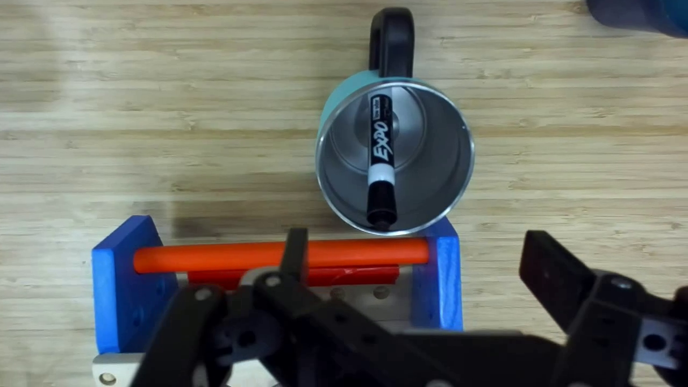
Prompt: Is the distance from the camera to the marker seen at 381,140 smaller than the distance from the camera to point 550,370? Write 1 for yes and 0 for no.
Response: 0

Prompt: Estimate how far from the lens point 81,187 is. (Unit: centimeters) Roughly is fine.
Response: Approximately 34 cm.

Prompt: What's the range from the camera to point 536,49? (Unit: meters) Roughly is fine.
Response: It's about 0.31 m away.

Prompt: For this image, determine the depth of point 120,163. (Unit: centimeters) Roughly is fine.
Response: I'd estimate 34 cm.

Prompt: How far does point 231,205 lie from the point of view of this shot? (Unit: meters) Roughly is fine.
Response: Point 231,205 sits about 0.35 m away.

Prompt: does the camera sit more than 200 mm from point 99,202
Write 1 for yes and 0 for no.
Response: 1

